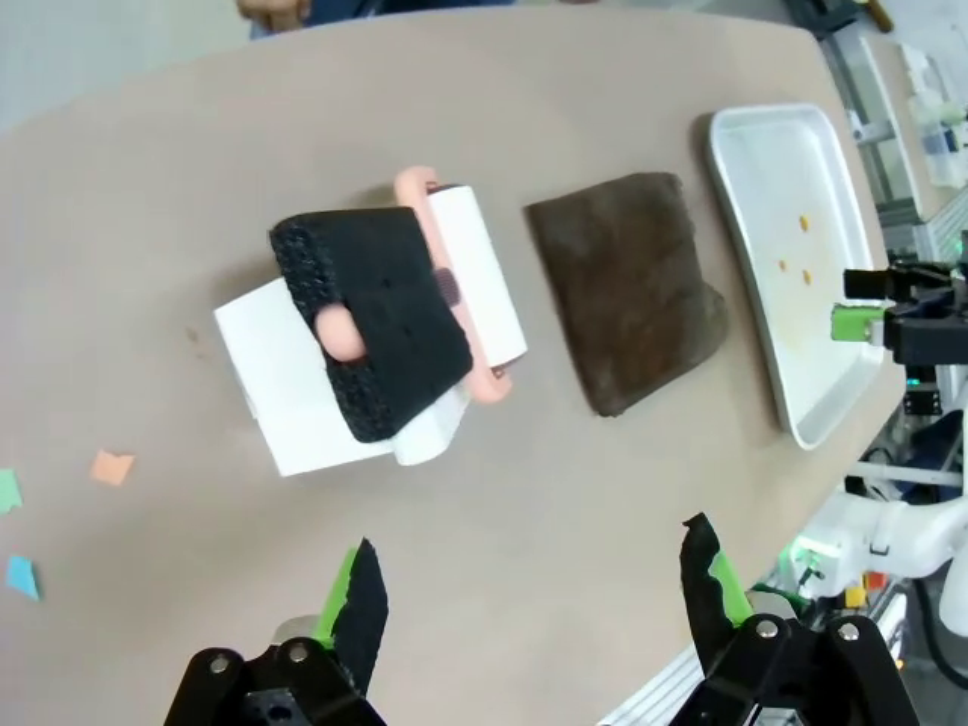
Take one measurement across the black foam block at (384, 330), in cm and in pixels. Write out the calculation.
Actual size ≈ 7.8 cm
Endpoints: (334, 210), (418, 412)
Apparent size = √((418 − 334)² + (412 − 210)²) = 219 px
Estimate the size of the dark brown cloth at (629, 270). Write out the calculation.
Actual size ≈ 16.4 cm
Endpoints: (602, 184), (665, 383)
Apparent size = √((665 − 602)² + (383 − 184)²) = 209 px
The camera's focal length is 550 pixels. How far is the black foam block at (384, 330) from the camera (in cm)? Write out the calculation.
Distance from the camera = focal length × actual size / apparent size = 550 × 7.8 / 219 = 19.6 cm
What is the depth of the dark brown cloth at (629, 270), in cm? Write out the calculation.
Distance from the camera = focal length × actual size / apparent size = 550 × 16.4 / 209 = 43.2 cm
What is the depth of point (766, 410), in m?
0.510
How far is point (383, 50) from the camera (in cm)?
32.7
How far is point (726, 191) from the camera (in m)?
0.446
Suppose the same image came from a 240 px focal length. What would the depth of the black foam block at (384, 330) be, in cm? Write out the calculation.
Distance from the camera = focal length × actual size / apparent size = 240 × 7.8 / 219 = 8.5 cm
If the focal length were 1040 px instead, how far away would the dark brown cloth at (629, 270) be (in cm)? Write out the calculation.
Distance from the camera = focal length × actual size / apparent size = 1040 × 16.4 / 209 = 81.6 cm
